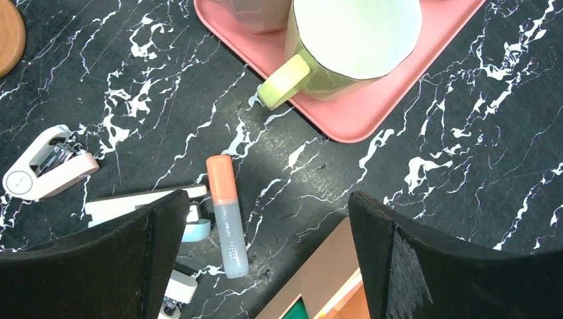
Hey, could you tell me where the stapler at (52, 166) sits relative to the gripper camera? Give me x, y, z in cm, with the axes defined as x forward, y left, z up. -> (25.0, 20.2, -0.4)
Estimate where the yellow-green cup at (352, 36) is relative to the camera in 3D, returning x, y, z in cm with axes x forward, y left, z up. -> (17.6, -4.3, 7.7)
